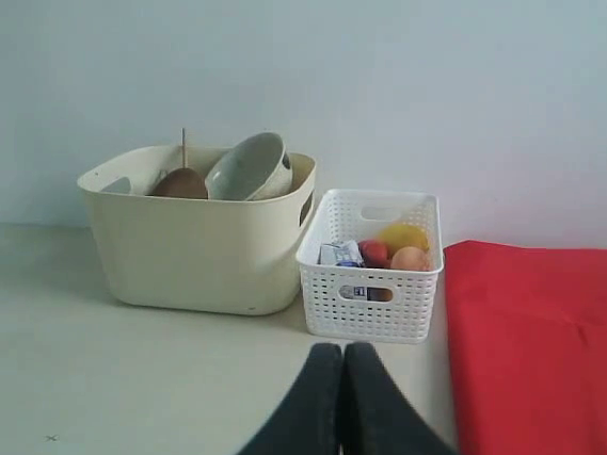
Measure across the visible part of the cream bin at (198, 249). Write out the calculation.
True size: about 22.2 cm
Edges: (90, 221), (301, 236)
Apparent size = sqrt((301 - 90)^2 + (236 - 221)^2) = 212 px
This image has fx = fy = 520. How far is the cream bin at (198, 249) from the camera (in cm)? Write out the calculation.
Distance = focal length * true size / apparent size = 520 * 22.2 / 212 = 54.5 cm
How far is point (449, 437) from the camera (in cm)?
43.0
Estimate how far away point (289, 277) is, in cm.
57.5
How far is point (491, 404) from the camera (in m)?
0.44
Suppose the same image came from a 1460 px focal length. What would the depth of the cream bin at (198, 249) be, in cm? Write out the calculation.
Distance = focal length * true size / apparent size = 1460 * 22.2 / 212 = 152.9 cm
